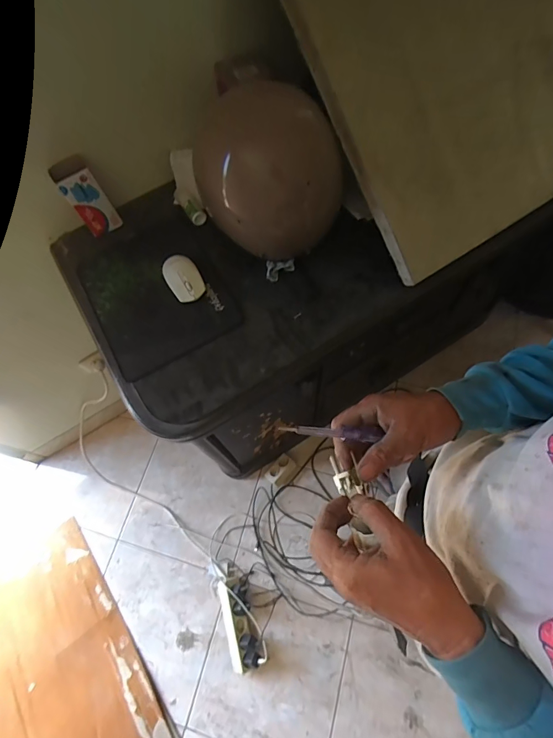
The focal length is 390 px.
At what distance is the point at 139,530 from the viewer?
1338 millimetres

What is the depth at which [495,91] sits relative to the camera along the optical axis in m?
0.748

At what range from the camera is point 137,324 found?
699mm

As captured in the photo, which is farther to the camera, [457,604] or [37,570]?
[37,570]

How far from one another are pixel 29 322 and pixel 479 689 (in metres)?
1.160

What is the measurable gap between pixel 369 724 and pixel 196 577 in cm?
64.5

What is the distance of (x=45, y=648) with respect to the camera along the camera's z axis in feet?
4.002

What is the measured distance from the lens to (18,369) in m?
1.102

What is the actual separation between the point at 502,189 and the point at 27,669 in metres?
1.793

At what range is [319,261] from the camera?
0.716m

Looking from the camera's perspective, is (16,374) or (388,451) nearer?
(388,451)

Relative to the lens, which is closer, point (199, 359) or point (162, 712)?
point (199, 359)

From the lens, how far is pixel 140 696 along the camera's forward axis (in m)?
1.145

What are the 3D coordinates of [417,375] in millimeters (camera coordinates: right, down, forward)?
(548, 27, 1516)

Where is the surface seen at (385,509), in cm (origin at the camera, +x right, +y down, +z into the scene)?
(9.1, 11.7, 32.6)

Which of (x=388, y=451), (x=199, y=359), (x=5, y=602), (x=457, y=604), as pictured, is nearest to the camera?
(x=457, y=604)

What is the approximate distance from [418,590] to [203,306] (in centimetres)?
54.9

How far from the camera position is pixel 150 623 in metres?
1.240

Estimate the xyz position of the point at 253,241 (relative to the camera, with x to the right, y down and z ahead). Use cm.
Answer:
(-3.9, -21.9, 67.0)

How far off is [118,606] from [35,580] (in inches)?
11.40

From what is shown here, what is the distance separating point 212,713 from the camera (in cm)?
113.2

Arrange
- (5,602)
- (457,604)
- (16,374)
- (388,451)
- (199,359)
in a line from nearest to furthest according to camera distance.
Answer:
(457,604) → (388,451) → (199,359) → (16,374) → (5,602)

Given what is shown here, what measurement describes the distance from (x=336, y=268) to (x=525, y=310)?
1.097 meters
